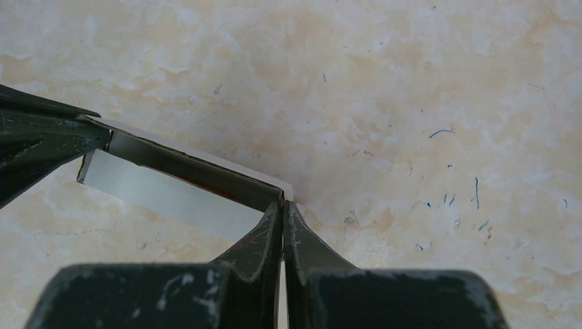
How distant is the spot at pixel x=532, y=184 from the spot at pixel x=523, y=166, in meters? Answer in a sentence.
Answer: The real-world distance between the spot at pixel x=523, y=166 and the spot at pixel x=532, y=184 is approximately 0.015 m.
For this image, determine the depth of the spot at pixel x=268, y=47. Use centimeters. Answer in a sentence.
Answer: The spot at pixel x=268, y=47 is at a depth of 25.4 cm.
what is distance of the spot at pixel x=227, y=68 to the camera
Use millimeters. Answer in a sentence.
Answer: The depth of the spot at pixel x=227, y=68 is 255 mm.
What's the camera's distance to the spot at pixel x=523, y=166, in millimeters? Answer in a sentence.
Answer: In this image, the depth of the spot at pixel x=523, y=166 is roughly 232 mm.
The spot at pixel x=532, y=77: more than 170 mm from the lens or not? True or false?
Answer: true
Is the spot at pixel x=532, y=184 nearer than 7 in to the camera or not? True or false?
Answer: false
